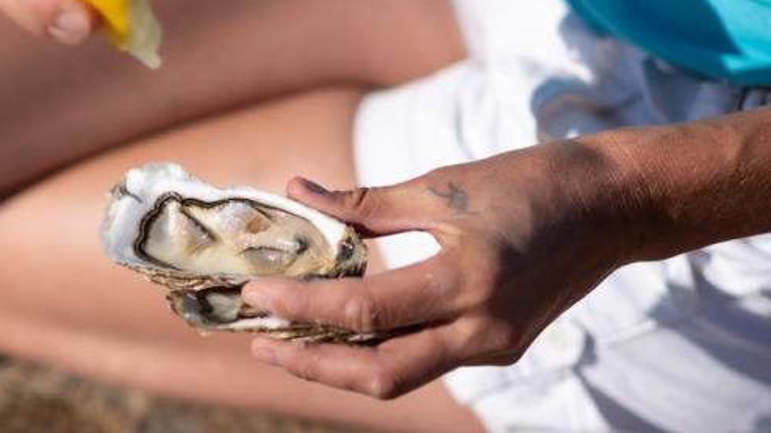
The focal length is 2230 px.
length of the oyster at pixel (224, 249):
9.8cm
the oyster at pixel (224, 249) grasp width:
4.8cm
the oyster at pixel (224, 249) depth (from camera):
75.2cm
